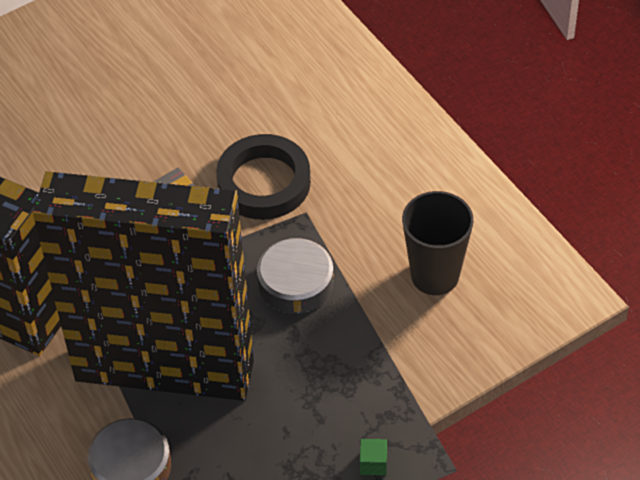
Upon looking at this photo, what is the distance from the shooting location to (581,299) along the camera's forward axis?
201.2 cm

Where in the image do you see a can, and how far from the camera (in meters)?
(295, 276), 1.997 meters

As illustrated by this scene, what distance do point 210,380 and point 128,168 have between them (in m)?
0.342

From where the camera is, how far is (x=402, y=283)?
2031 millimetres

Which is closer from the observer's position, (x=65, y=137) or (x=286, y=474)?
(x=286, y=474)

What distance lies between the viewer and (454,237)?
6.598ft

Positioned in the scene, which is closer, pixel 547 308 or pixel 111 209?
pixel 111 209

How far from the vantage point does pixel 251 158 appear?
2141mm

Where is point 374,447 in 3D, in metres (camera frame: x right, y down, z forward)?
(0.057, 0.216, 1.873)

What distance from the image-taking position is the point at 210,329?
1837 millimetres

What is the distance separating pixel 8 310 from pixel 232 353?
25.6 cm

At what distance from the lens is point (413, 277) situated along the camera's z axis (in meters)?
2.014

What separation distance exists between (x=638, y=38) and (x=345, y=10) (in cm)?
110.2

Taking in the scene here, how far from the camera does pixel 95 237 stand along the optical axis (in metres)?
1.736

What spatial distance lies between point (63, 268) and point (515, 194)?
1.915 ft

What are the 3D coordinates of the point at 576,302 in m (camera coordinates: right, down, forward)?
(0.287, 0.070, 2.010)

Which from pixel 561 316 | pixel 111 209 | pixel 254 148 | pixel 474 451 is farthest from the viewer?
pixel 474 451

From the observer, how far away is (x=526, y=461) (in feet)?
8.959

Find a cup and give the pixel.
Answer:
(436,228)
